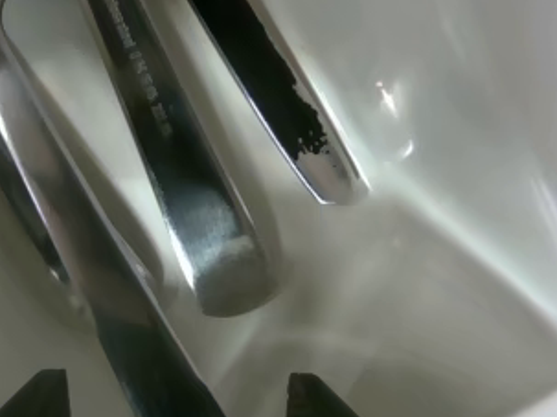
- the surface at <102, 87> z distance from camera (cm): 11.5
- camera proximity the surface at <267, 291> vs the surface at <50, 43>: surface at <50, 43>
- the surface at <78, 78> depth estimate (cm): 11.4
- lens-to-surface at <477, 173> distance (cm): 14.3
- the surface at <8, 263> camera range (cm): 12.2
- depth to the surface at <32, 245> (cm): 12.2
